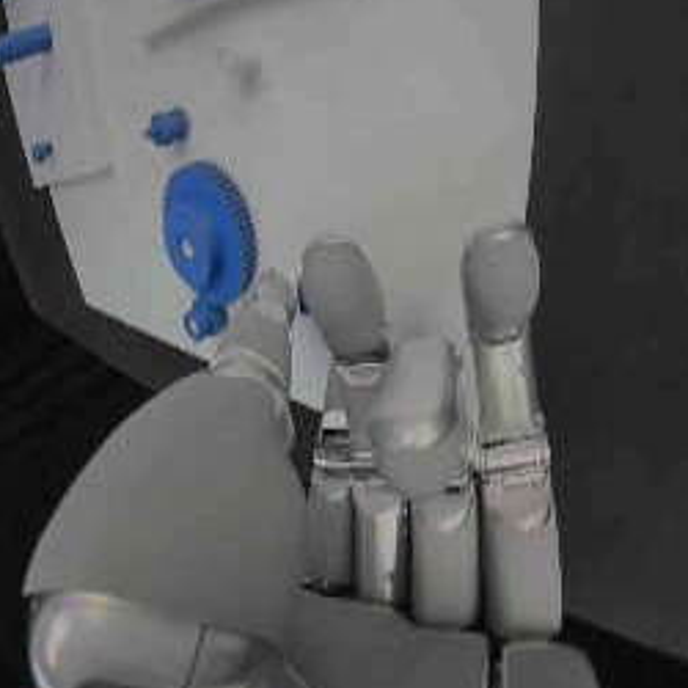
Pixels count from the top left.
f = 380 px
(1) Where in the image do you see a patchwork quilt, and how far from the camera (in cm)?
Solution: This photo doesn't show any patchwork quilt.
(2) Please identify which of pixel x=593, y=378 and pixel x=67, y=425 is nearest the camera. Tell me briefly.
Solution: Pixel x=593, y=378 is the nearer one.
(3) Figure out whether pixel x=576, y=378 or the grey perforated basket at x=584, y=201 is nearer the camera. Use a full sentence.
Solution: The camera can't see the grey perforated basket from here.
(4) At which pixel can you see a gear, and how far away, in cm?
Solution: x=202, y=224, 17.9 centimeters
(5) Looking at this photo, what's the depth of pixel x=70, y=254? Tell me briefly.
Solution: The camera is 29.1 centimeters from pixel x=70, y=254.
